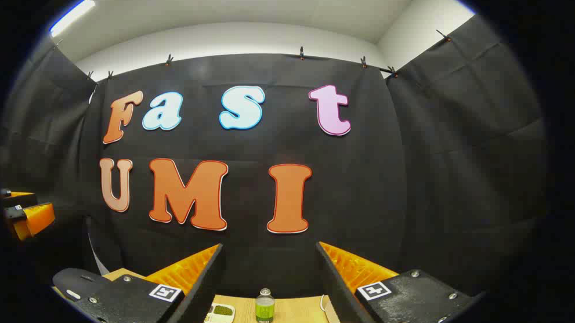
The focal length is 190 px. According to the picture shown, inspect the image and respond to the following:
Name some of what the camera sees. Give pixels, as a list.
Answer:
- green bottle (264,307)

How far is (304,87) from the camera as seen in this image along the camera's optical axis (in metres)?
0.82

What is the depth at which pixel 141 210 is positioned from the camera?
596 millimetres

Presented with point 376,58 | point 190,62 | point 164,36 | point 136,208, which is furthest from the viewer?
point 376,58

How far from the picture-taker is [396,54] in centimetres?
138.3

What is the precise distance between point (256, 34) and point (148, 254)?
2017 mm

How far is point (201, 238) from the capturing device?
2.028 feet

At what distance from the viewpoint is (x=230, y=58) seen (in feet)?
2.66

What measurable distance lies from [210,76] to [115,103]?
1.962 feet

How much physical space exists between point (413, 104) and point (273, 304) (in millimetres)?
1159

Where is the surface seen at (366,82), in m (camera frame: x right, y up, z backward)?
(0.463, 0.507, -0.904)

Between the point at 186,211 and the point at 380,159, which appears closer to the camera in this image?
the point at 186,211

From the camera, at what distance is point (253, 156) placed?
70.5 cm

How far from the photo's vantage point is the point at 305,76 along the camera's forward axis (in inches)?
33.52

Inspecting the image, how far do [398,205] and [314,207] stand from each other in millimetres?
413

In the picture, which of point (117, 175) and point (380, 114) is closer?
point (117, 175)

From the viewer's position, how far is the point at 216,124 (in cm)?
71.6

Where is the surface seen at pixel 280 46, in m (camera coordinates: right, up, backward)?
(-0.030, 1.133, -1.335)
